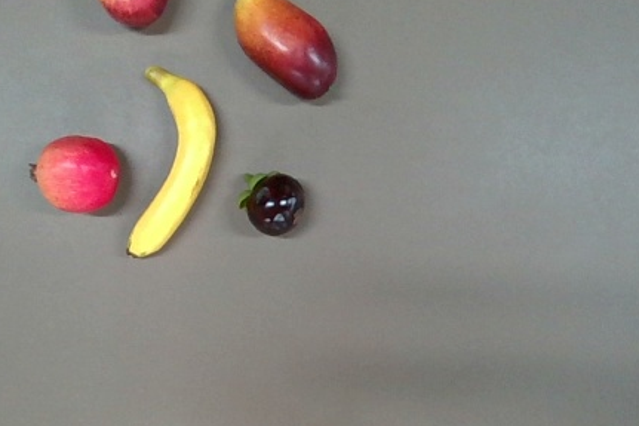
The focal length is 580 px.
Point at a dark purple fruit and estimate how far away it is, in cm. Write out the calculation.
Position in the image: (272, 199)
Opposite edges: (264, 233), (279, 173)
Size in pixels = sqrt((279 - 264)**2 + (233 - 173)**2) = 62 px
Real size ~ 6.1 cm
Depth = focal length * real size / size in pixels = 580 * 6.1 / 62 = 57.1 cm
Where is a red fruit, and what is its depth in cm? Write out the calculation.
Position in the image: (74, 172)
Opposite edges: (31, 173), (119, 173)
Size in pixels = 119 - 31 = 88 px
Real size ~ 8.3 cm
Depth = focal length * real size / size in pixels = 580 * 8.3 / 88 = 54.7 cm
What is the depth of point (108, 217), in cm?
61.3
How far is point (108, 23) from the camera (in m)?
0.578
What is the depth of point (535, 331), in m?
0.620
